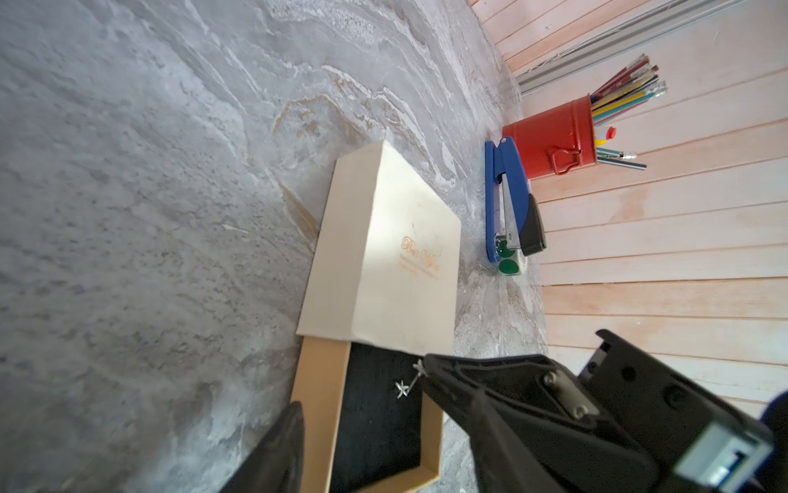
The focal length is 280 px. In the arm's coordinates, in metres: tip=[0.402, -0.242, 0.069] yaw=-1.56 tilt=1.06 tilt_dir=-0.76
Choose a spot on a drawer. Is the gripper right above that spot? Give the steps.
Drawer: at (322, 405)
Spot straight below the gripper: (341, 396)
Gap right in the image ≈ -0.006 m
Gap up in the image ≈ -0.003 m
Image right, in the arm's axes = (cos(yaw), sin(yaw)) = (cos(-1.56), sin(-1.56)) = (0.011, -1.000)
Image up, in the arm's axes = (-sin(yaw), cos(yaw)) = (1.000, 0.011)
Move = gap right × image right + gap up × image up = -0.006 × (0.011, -1.000) + (-0.003) × (1.000, 0.011) = (-0.003, 0.006) m
Target = tip + move = (0.402, -0.242) + (-0.003, 0.006) = (0.399, -0.236) m
Distance to move = √((-0.003)² + 0.006²) = 0.007 m
Lined up (within 0.02 m)? 0.007 < 0.02, so yes
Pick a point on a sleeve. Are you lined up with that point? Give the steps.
Sleeve: at (383, 256)
Spot straight below the gripper: (341, 396)
Gap right in the image ≈ 0.015 m
Gap up in the image ≈ 0.053 m
Image right, in the arm's axes = (cos(yaw), sin(yaw)) = (cos(-1.56), sin(-1.56)) = (0.011, -1.000)
Image up, in the arm's axes = (-sin(yaw), cos(yaw)) = (1.000, 0.011)
Move = gap right × image right + gap up × image up = 0.015 × (0.011, -1.000) + 0.053 × (1.000, 0.011) = (0.053, -0.014) m
Target = tip + move = (0.402, -0.242) + (0.053, -0.014) = (0.455, -0.256) m
Distance to move = √(0.053² + (-0.014)²) = 0.055 m
Lined up (within 0.02 m)? 0.055 ≥ 0.02, so no
